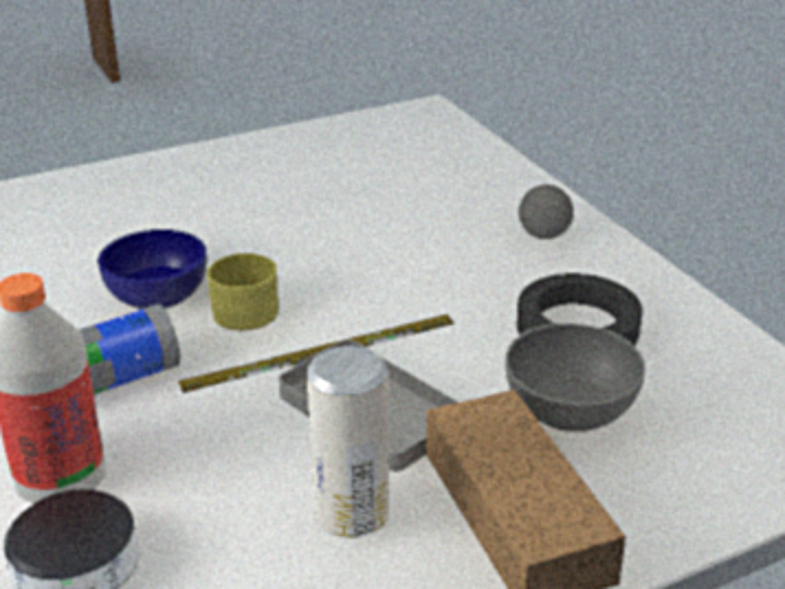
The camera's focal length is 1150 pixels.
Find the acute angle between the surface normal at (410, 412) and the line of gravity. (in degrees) 0 degrees
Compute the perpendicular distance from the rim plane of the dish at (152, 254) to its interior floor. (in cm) 3.4 cm
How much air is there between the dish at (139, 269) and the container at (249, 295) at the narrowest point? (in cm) 1.4 cm
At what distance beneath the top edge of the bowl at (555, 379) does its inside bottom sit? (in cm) 4.1 cm
